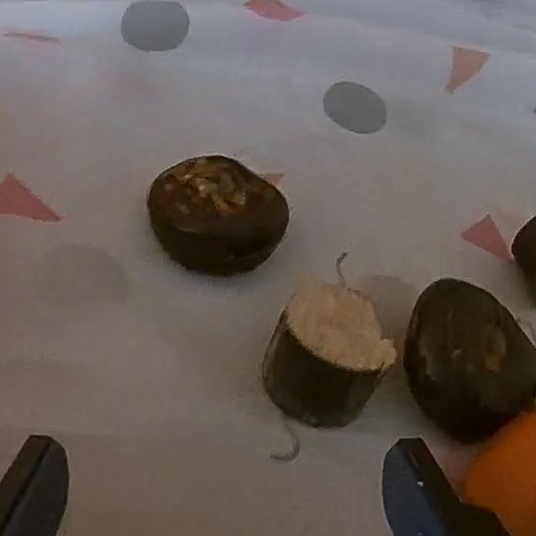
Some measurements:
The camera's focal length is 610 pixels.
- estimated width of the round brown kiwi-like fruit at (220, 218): 4.3 centimetres
